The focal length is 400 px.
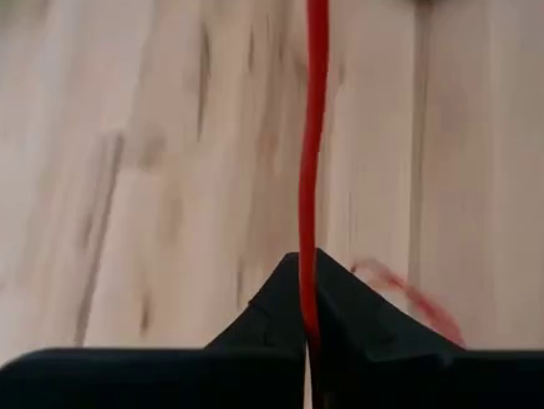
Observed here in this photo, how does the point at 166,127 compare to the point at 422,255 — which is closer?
the point at 422,255

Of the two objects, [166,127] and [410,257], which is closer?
[410,257]

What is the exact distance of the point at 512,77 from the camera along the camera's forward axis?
0.794ft

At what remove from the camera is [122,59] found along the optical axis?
359 mm

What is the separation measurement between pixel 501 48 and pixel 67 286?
346mm

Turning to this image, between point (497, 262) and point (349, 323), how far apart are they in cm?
18.8

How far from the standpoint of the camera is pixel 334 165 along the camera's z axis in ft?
0.87

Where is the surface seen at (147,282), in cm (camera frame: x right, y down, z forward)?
(-8.9, 5.6, 28.7)

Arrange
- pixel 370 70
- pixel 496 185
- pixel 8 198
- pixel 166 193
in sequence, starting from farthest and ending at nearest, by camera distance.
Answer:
pixel 8 198 → pixel 166 193 → pixel 370 70 → pixel 496 185

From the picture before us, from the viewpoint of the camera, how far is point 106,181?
326mm

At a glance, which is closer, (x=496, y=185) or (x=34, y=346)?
(x=496, y=185)

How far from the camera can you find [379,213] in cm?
24.7

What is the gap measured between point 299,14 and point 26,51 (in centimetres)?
29.8

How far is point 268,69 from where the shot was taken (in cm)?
30.2

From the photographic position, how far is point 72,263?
1.033 feet

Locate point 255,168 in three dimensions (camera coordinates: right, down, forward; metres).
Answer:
(-0.012, -0.025, 0.283)

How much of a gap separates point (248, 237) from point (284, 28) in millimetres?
163

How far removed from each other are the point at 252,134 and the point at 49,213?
0.628 ft

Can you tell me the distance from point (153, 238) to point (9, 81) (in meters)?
0.27

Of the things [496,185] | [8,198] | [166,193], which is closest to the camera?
[496,185]

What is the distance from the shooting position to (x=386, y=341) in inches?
2.42

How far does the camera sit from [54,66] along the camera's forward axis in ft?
1.28

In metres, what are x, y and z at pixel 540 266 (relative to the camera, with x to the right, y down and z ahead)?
(0.140, 0.032, 0.212)
